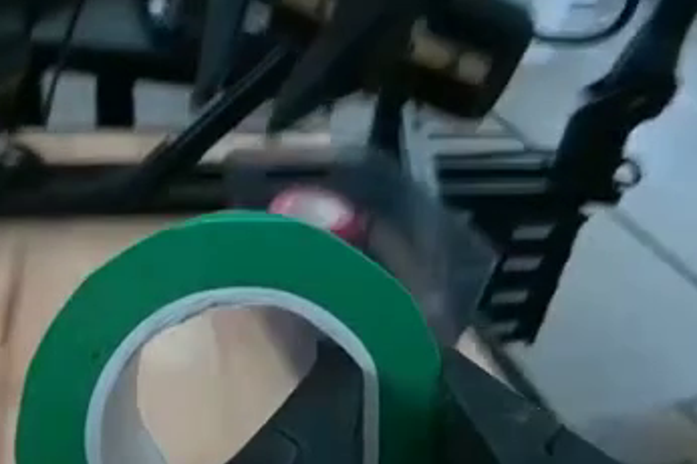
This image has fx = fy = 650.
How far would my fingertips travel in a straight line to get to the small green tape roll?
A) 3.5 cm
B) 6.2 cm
A

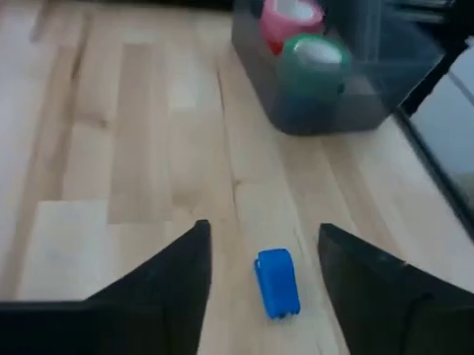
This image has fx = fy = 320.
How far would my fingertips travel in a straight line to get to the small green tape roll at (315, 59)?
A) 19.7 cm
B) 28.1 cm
A

